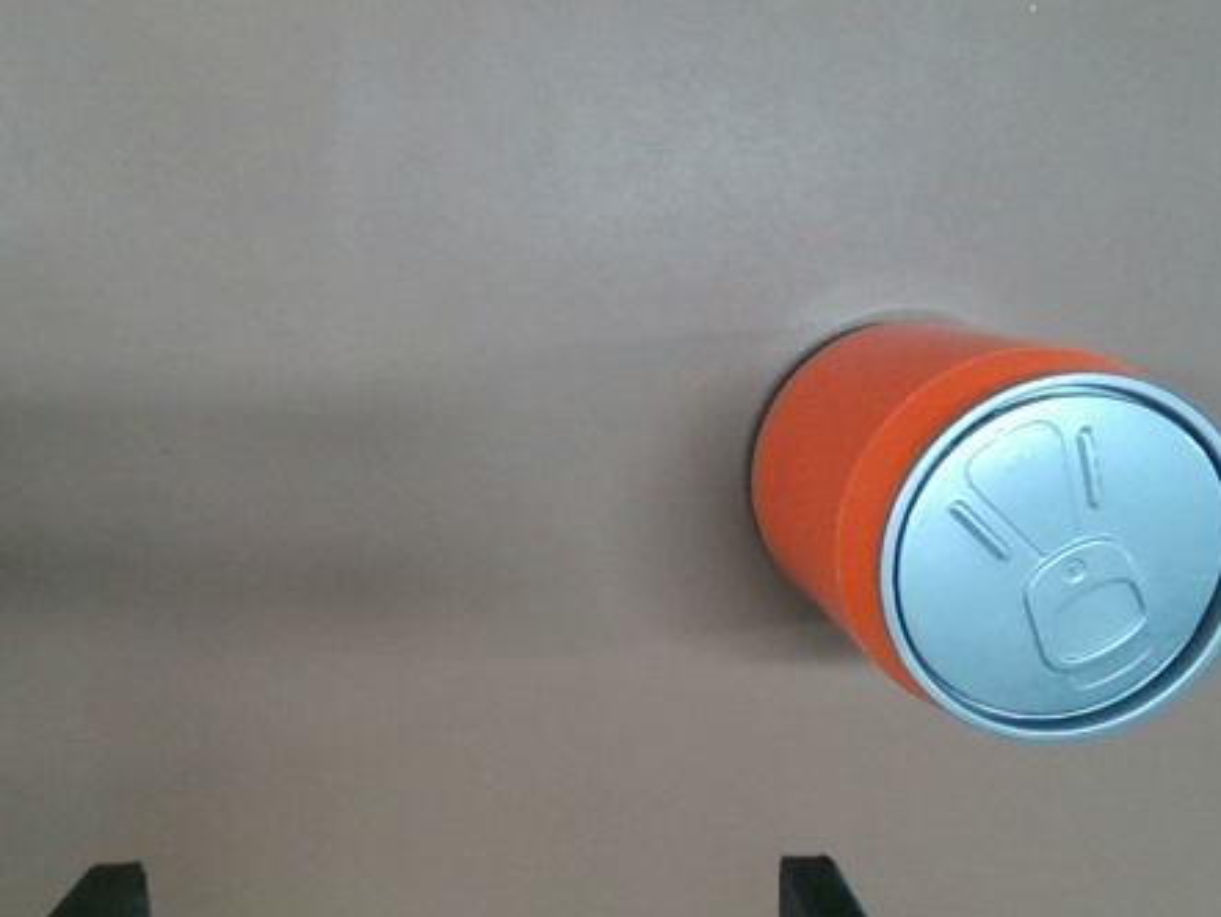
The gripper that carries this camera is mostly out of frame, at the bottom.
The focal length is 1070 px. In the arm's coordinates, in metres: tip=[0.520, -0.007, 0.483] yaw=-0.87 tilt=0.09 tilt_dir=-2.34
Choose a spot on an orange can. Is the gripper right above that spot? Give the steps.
Orange can: at (1004, 556)
Spot straight below the gripper: (503, 422)
Offset right in the picture ≈ 0.213 m
Offset up in the picture ≈ -0.032 m
Picture right, in the arm's axes = (cos(yaw), sin(yaw)) = (cos(-0.87), sin(-0.87)) = (0.645, -0.764)
Picture up, in the arm's axes = (-sin(yaw), cos(yaw)) = (0.764, 0.645)
Move = offset right × picture right + offset up × picture up = 0.213 × (0.645, -0.764) + (-0.032) × (0.764, 0.645) = (0.113, -0.183) m
Goal = tip + move = (0.520, -0.007) + (0.113, -0.183) = (0.633, -0.190) m
Distance to move = √(0.113² + (-0.183)²) = 0.215 m
Lined up (within 0.02 m)? 0.215 ≥ 0.02, so no
